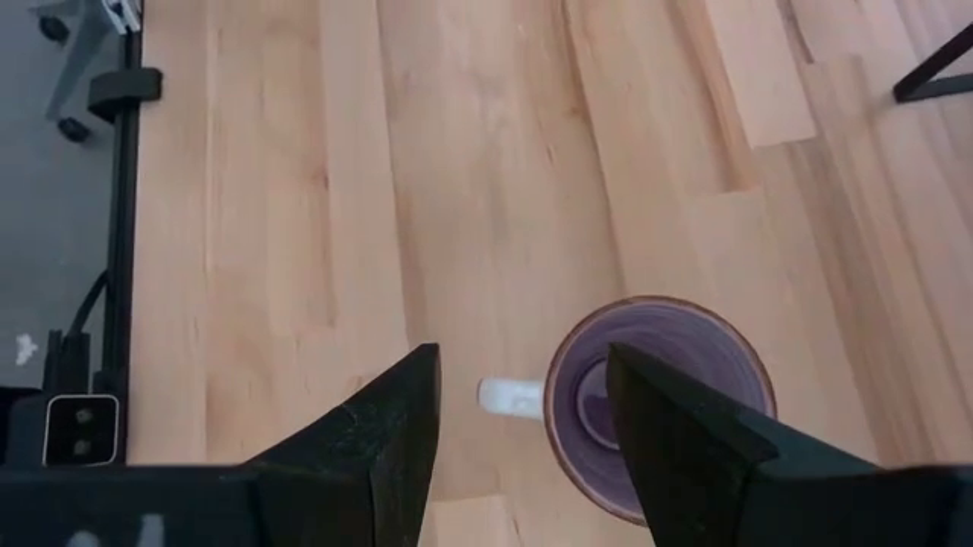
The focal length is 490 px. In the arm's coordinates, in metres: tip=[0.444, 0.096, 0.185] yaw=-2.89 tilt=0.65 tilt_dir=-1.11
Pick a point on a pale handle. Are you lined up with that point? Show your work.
Pale handle: at (511, 397)
Spot straight below the gripper: (544, 385)
Gap right in the image ~ -0.015 m
Gap up in the image ~ -0.005 m
Image right, in the arm's axes = (cos(yaw), sin(yaw)) = (cos(-2.89), sin(-2.89)) = (-0.969, -0.249)
Image up, in the arm's axes = (-sin(yaw), cos(yaw)) = (0.249, -0.969)
Move = gap right * image right + gap up * image up = -0.015 * (-0.969, -0.249) + (-0.005) * (0.249, -0.969) = (0.013, 0.009) m
Target = tip + move = (0.444, 0.096) + (0.013, 0.009) = (0.457, 0.105) m
Distance to move = sqrt(0.013**2 + 0.009**2) = 0.016 m
Lined up (within 0.02 m)? 0.016 < 0.02, so yes
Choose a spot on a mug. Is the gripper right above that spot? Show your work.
Mug: at (663, 325)
Spot straight below the gripper: (544, 385)
Gap right in the image ~ 0.050 m
Gap up in the image ~ 0.024 m
Image right, in the arm's axes = (cos(yaw), sin(yaw)) = (cos(-2.89), sin(-2.89)) = (-0.969, -0.249)
Image up, in the arm's axes = (-sin(yaw), cos(yaw)) = (0.249, -0.969)
Move = gap right * image right + gap up * image up = 0.050 * (-0.969, -0.249) + 0.024 * (0.249, -0.969) = (-0.042, -0.036) m
Target = tip + move = (0.444, 0.096) + (-0.042, -0.036) = (0.402, 0.060) m
Distance to move = sqrt((-0.042)**2 + (-0.036)**2) = 0.055 m
Lined up (within 0.02 m)? 0.055 >= 0.02, so no
